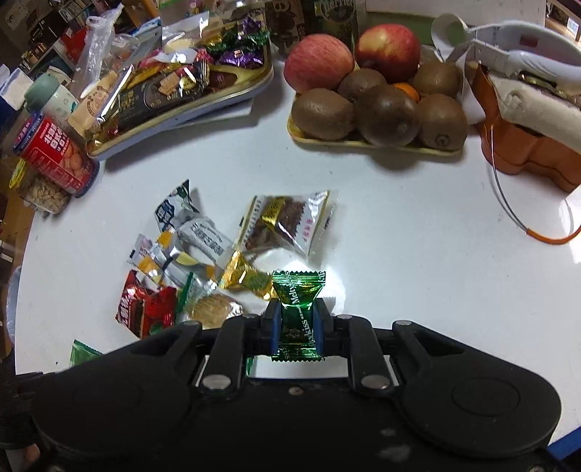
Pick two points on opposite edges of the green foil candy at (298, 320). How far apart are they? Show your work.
Real span ≈ 5.0 cm
Endpoints: (298, 272), (298, 360)
Span in pixels = 360 − 272 = 88 px
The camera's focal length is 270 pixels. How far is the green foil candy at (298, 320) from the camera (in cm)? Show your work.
Depth = focal length × real span ÷ span in pixels = 270 × 5.0 ÷ 88 = 15.3 cm
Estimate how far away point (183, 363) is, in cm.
6.6
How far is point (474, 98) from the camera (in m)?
0.21
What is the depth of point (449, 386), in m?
0.05
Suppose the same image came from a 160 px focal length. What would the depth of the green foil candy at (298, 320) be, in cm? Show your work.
Depth = focal length × real span ÷ span in pixels = 160 × 5.0 ÷ 88 = 9.1 cm
